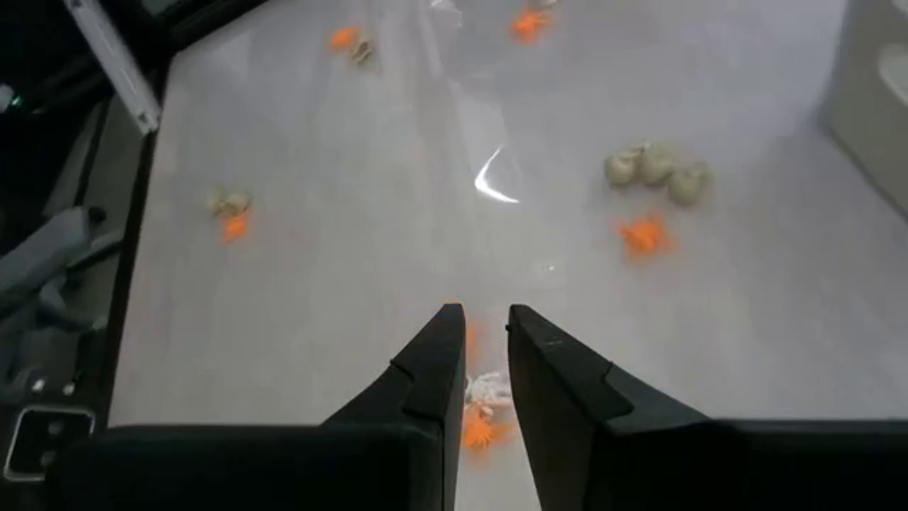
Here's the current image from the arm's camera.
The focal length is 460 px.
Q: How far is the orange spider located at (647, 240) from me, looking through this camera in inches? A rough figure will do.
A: Somewhere near 9 in.
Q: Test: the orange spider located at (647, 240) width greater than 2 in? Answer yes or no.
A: No.
